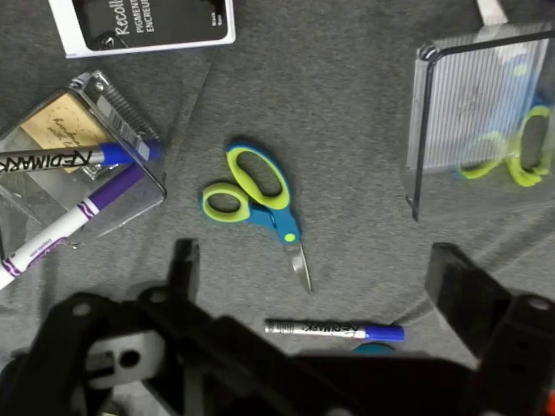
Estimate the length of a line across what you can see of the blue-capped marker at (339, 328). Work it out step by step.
True span ≈ 16.9 cm
Edge pixels: (264, 323), (404, 334)
Apparent span = √((404 - 264)² + (334 - 323)²) = 140 px
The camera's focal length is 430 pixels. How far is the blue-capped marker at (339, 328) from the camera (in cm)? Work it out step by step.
Depth = focal length · true span / apparent span = 430 · 16.9 / 140 = 51.9 cm
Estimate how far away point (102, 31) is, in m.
0.297
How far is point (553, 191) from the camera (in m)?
0.376
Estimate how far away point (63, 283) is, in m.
0.480
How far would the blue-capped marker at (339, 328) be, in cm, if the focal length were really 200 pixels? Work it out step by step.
Depth = focal length · true span / apparent span = 200 · 16.9 / 140 = 24.1 cm
